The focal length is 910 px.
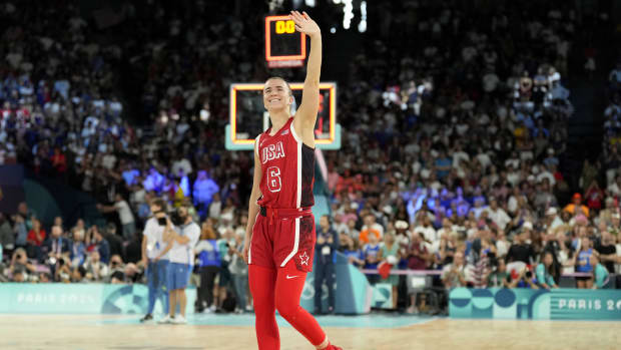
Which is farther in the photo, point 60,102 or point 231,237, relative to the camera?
point 60,102

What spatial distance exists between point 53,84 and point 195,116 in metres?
4.02

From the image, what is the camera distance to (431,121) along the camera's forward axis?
78.9 ft

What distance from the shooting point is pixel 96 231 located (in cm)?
1919

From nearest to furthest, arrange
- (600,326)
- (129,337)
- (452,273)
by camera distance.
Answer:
(129,337), (600,326), (452,273)

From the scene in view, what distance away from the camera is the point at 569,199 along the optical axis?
2105 cm

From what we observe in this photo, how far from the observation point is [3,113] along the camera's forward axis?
23.4 metres

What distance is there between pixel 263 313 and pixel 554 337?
679cm

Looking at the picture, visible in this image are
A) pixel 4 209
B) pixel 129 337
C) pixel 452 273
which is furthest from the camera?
pixel 4 209

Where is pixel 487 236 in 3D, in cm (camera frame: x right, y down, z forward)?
(331, 114, 1700)

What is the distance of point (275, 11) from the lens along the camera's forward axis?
18.7 meters

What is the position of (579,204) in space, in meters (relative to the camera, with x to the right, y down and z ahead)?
(5.60, 0.61, 18.92)

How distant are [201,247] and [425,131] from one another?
8364mm

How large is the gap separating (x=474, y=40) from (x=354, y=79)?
3.65 m

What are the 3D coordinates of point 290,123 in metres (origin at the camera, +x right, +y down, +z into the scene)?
(-0.14, -0.36, 6.39)

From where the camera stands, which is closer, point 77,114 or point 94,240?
point 94,240

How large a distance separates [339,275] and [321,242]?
0.75 m

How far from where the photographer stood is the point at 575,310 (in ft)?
52.5

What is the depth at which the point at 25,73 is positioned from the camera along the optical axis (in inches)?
1005

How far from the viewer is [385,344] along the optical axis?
423 inches

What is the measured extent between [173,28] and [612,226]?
16.7 m

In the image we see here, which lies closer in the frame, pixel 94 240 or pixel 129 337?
pixel 129 337

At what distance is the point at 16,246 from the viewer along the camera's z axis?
2027cm
